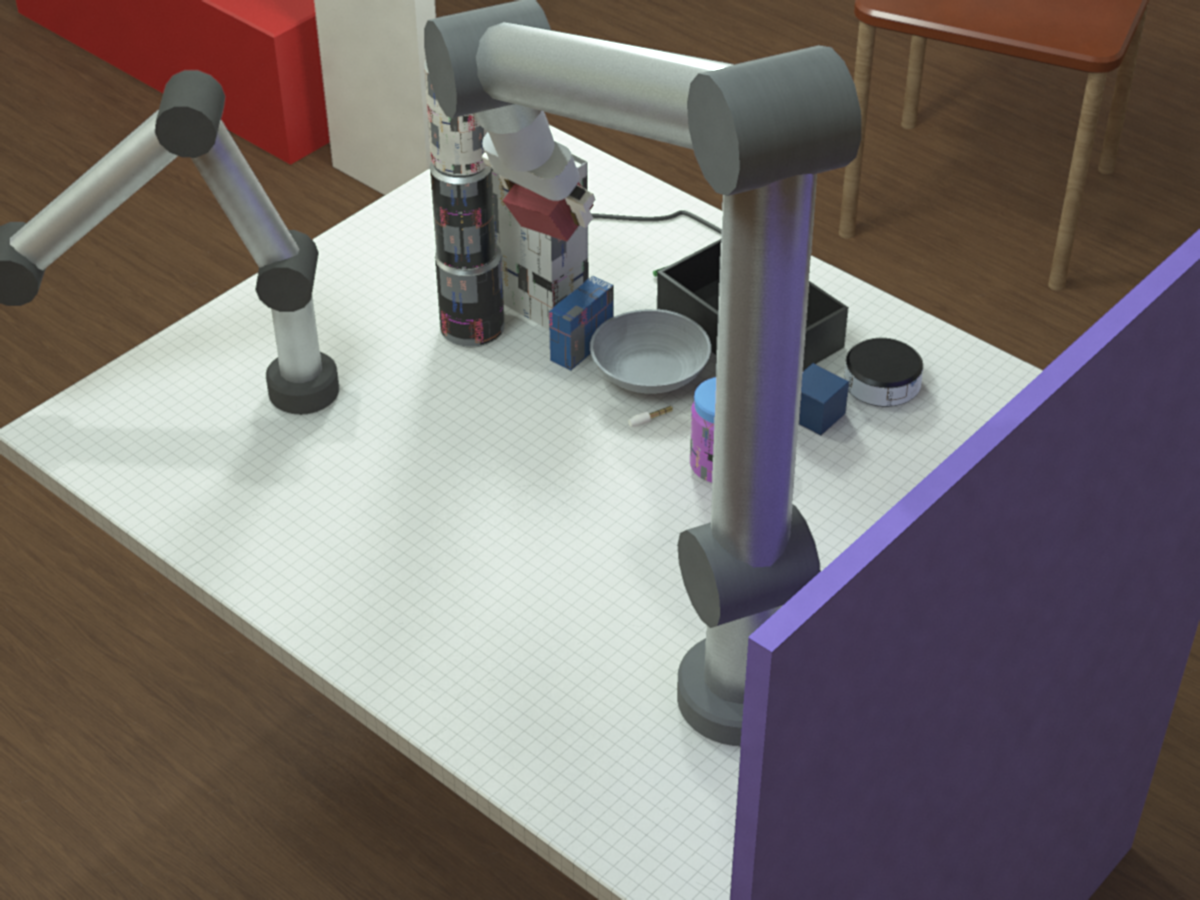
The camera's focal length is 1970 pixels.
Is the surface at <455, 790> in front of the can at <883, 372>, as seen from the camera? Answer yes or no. Yes
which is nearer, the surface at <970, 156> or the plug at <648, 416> plug at <648, 416>
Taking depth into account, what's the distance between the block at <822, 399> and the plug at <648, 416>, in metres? 0.19
